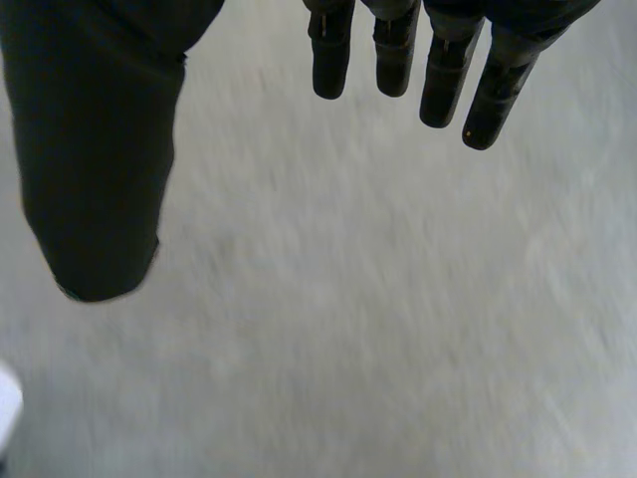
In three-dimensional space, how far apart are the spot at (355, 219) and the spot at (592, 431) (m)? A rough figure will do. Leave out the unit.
0.94

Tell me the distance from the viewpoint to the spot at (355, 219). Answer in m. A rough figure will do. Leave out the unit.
0.61

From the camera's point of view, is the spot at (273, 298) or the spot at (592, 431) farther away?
spot at (592, 431)

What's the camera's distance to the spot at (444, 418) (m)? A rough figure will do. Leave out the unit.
0.77

